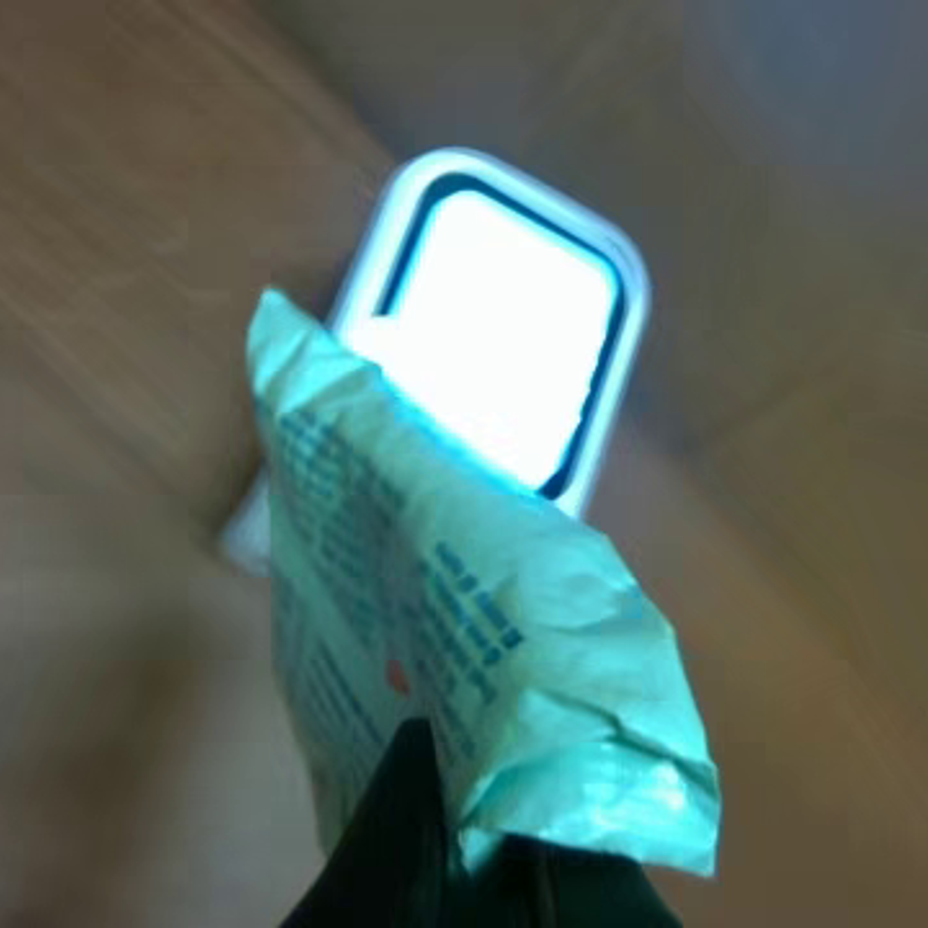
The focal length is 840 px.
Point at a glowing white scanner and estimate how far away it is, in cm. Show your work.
Pixel: (498, 326)
Endpoints: (368, 240), (622, 387)
Apparent size = sqrt((622 - 368)^2 + (387 - 240)^2) = 293 px
True size ≈ 8.6 cm
Depth = focal length * true size / apparent size = 840 * 8.6 / 293 = 24.7 cm
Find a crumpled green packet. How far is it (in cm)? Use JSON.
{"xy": [465, 619], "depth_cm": 8.4}
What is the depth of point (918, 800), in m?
0.369
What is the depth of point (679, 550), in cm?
34.9
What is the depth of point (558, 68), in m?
0.292
